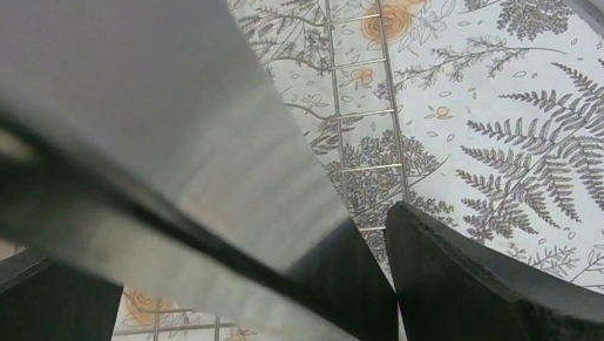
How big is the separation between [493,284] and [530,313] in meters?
0.014

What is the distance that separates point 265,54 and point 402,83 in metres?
0.118

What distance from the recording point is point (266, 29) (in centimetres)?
43.6

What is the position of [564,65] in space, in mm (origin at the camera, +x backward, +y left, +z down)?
(-361, -180, -73)

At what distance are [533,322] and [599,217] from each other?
0.287 meters

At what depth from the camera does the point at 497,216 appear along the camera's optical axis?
33.4cm

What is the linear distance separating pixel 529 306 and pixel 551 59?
1.100 feet

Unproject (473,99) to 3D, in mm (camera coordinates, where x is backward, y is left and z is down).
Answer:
(-368, -120, -51)

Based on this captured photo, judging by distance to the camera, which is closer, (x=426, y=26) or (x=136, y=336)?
(x=136, y=336)

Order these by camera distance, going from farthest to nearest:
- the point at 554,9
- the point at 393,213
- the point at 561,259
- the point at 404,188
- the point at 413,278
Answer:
the point at 554,9, the point at 404,188, the point at 561,259, the point at 393,213, the point at 413,278

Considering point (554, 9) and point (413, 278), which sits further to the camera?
point (554, 9)

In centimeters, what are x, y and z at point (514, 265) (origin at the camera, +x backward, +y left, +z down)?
(-10.0, -4.0, 1.8)

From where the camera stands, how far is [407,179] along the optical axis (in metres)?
0.357

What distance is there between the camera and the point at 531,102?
0.357 m

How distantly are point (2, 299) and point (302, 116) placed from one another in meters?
0.328

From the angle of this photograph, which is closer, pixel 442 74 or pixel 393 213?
pixel 393 213

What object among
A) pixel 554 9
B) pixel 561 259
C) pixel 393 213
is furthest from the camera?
pixel 554 9

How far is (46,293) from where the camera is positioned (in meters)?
0.089

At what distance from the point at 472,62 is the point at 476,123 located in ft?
0.164

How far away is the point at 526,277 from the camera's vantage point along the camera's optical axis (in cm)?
9.3

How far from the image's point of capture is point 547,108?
353 millimetres

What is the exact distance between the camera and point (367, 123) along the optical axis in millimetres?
380

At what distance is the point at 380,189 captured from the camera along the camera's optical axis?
35.9cm
